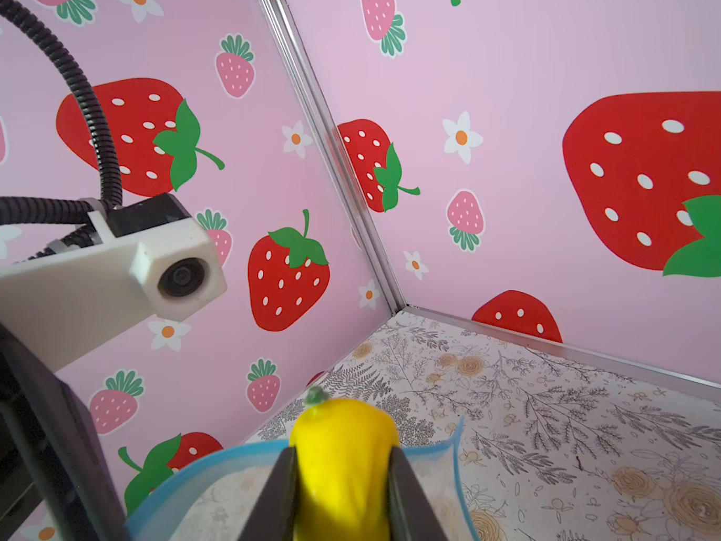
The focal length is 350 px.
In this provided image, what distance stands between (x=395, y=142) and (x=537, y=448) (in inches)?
17.35

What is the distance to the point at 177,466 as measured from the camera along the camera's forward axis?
59.7 centimetres

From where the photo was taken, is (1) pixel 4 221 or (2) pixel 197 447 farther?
(2) pixel 197 447

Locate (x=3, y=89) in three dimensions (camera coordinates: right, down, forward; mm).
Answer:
(-475, -225, 443)

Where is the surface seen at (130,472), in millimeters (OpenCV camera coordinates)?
(-375, 307, 557)

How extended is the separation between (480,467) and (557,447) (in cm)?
8.1

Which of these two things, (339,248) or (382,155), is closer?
(382,155)

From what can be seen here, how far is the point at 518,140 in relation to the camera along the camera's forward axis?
42.6cm

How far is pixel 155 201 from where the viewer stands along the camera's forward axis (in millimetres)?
154

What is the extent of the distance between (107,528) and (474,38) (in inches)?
19.08

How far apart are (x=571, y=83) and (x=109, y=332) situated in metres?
0.43

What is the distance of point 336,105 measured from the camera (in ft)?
2.13

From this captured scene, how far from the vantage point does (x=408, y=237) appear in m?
0.68

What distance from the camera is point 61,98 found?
475mm

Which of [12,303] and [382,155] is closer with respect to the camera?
[12,303]

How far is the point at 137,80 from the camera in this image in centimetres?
52.4

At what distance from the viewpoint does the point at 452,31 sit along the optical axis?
0.42 metres

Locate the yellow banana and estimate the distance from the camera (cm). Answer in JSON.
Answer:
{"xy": [341, 452], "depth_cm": 8.3}
